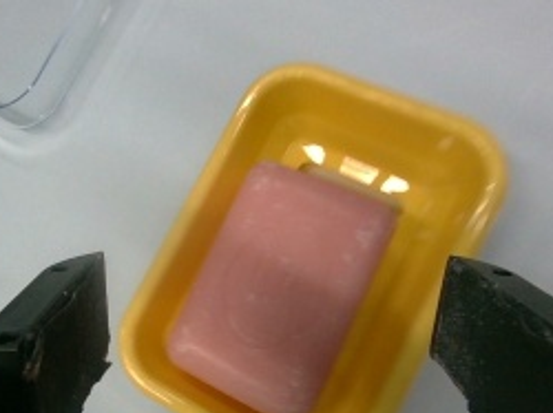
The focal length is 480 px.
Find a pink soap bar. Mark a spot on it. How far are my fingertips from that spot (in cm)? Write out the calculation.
Where the fingertips would meet: pixel (260, 292), depth ≈ 11.2 cm
Pink soap bar: pixel (259, 325), depth ≈ 15.1 cm
Ahead = object depth − fingertip depth = 15.1 − 11.2 = 3.9 cm
Right of the fingertips ≈ 0.3 cm
Down from the fingertips ≈ 1.3 cm
Total distance = √(ahead² + right² + down²) = √(3.9² + 0.3² + 1.3²) = 4.1 cm
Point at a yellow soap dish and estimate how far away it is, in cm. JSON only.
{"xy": [319, 118], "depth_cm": 18.0}
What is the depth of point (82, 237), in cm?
21.7
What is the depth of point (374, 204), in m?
0.152
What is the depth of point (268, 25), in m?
0.216
